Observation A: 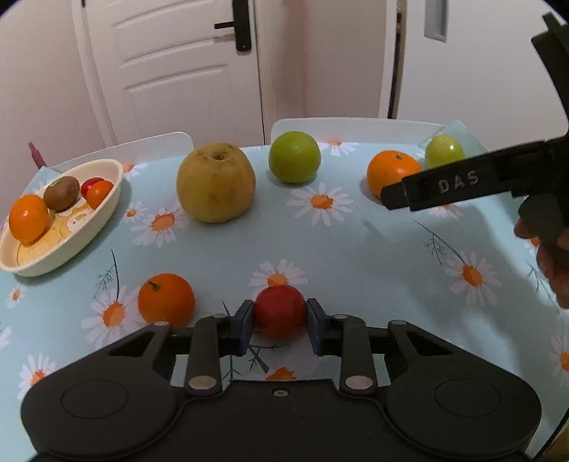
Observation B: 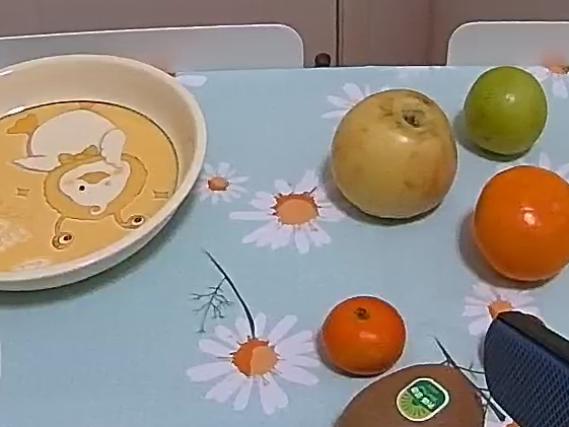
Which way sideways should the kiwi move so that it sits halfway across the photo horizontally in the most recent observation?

left

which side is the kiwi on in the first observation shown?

left

